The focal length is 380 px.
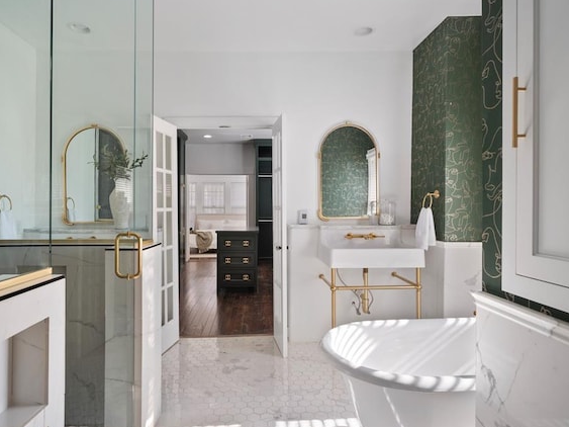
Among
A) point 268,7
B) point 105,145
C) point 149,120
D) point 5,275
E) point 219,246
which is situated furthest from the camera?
point 219,246

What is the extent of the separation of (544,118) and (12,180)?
126 centimetres

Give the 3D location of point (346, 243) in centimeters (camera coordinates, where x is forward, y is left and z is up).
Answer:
(326, -53, -26)

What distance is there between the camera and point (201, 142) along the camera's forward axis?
25.1 ft

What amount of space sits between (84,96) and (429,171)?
260cm

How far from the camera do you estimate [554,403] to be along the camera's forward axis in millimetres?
849

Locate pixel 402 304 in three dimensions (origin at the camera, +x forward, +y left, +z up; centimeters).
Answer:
(336, -104, -80)

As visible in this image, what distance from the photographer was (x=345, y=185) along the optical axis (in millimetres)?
3413

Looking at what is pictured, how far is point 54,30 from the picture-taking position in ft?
3.46

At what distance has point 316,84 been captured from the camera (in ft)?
11.1

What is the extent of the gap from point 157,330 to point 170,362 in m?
0.97

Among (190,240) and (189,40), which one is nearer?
(189,40)

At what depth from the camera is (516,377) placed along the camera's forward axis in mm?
977

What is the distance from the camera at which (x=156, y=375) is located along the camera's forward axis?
6.51 feet

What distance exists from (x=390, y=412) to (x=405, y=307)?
1.91 metres

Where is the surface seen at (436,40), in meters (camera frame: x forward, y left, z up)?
(3.04, -1.18, 1.35)

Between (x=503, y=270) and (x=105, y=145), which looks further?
(x=105, y=145)

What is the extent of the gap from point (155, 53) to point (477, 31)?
2.59 metres

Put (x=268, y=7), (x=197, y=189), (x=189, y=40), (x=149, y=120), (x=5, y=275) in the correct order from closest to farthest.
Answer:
(x=5, y=275) → (x=149, y=120) → (x=268, y=7) → (x=189, y=40) → (x=197, y=189)

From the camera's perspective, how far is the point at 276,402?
222cm

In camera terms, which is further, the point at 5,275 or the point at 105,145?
the point at 105,145

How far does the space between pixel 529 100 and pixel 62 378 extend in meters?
1.43

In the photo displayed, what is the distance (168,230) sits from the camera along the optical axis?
3208 mm
